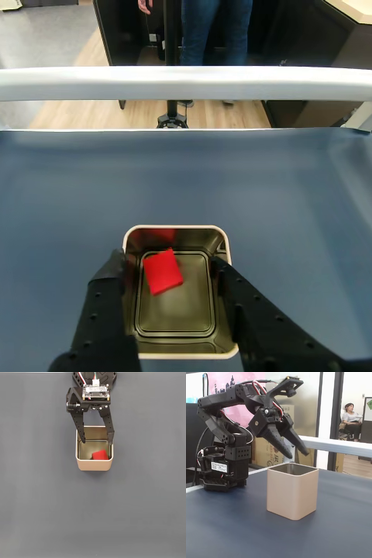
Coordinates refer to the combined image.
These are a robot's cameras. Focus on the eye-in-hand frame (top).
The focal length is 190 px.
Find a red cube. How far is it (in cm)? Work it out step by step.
Pixel: (162, 272)
Edge pixels: (145, 277), (179, 266)
Span in the image = √((179 - 145)² + (277 - 266)²) = 36 px
Physical span ≈ 3.4 cm
Distance from the camera = focal length × physical span / span in the image = 190 × 3.4 / 36 = 17.9 cm
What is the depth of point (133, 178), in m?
0.275
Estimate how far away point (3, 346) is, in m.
0.183
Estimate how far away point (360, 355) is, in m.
0.182
